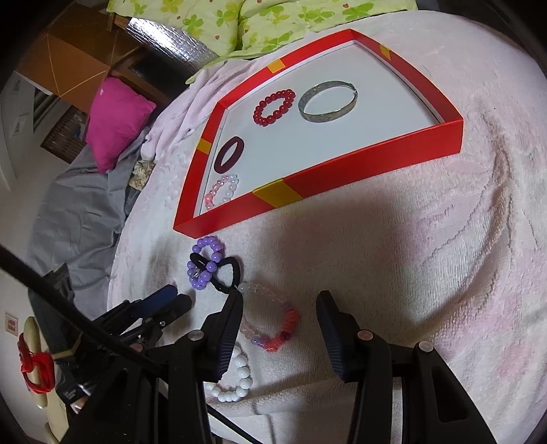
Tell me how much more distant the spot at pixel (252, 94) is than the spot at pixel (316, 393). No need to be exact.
19 cm
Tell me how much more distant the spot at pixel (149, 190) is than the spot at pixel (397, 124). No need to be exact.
34 cm
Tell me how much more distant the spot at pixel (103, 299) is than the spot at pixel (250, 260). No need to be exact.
34 cm
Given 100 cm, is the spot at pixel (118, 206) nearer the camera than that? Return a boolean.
True
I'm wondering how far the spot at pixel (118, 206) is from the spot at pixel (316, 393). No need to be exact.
80 cm
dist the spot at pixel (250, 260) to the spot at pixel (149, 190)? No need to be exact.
46 cm
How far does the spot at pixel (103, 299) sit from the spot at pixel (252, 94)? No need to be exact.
73 cm
